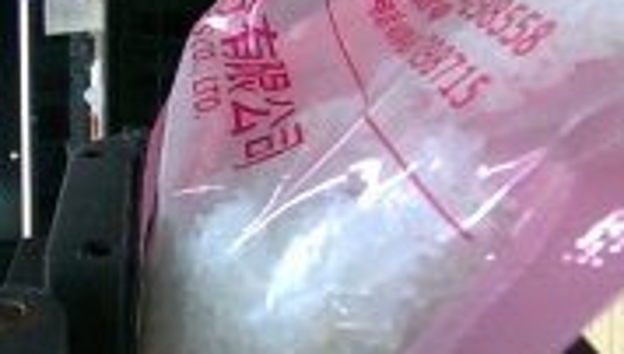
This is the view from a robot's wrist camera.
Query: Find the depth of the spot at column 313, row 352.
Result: 7.3 centimetres.
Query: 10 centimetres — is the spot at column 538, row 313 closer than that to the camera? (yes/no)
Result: Yes.
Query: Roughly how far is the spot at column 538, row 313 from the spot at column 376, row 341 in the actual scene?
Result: 1.4 centimetres.
